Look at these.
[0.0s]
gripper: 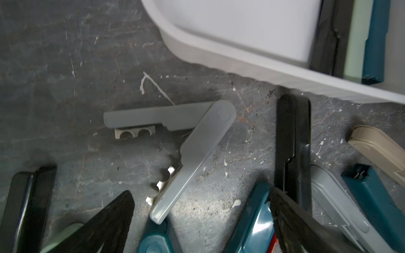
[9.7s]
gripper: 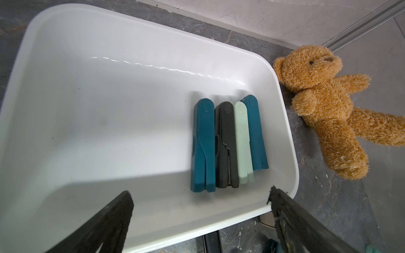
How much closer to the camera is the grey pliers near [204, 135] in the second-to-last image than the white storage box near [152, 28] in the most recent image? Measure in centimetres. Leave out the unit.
3.5
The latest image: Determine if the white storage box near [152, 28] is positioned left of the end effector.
Yes.
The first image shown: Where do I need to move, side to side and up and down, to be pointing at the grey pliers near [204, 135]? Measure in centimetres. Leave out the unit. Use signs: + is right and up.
(0.2, 0.5)
